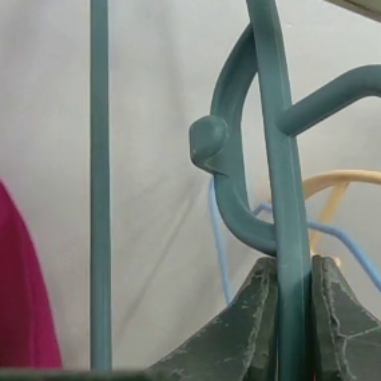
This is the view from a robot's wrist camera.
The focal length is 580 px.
The camera's distance to the point at (293, 107) comes out to 138 mm.
The photo places the point at (110, 90) at a depth of 367 mm.
The point at (128, 162) and the point at (368, 190) are 194 mm apart.
Seen from the camera, the point at (367, 111) lies at a depth of 420 mm.
The Euclidean distance from the point at (293, 107) to the point at (110, 90) measures 244 mm.
In the depth comparison of the point at (128, 162) and the point at (368, 190), the closer one is the point at (128, 162).
The point at (298, 212) lies at roughly 129 mm from the camera.
From the viewpoint of this photo, the point at (371, 293) is 531 mm away.
